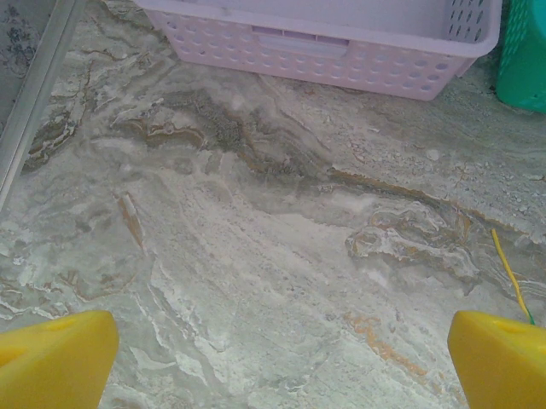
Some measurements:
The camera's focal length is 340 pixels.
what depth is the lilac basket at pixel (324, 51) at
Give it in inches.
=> About 9.7 inches
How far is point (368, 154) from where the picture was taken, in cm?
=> About 28.6 centimeters
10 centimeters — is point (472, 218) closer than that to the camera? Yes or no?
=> No
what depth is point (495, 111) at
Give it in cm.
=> About 29.0 centimeters
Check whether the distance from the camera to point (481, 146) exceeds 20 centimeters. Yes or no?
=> Yes
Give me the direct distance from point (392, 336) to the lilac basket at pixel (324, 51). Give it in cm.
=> About 22.0 centimeters
